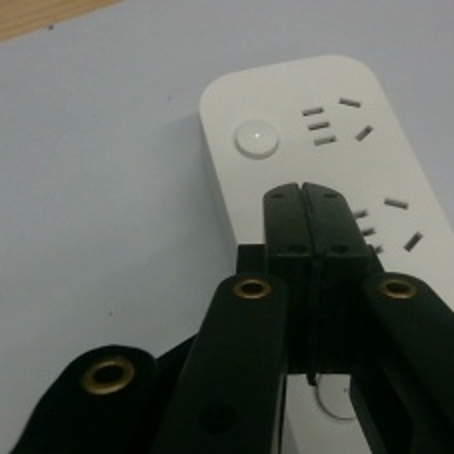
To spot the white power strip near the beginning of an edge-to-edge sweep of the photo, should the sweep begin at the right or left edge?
Right
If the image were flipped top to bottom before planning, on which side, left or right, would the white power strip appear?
Right
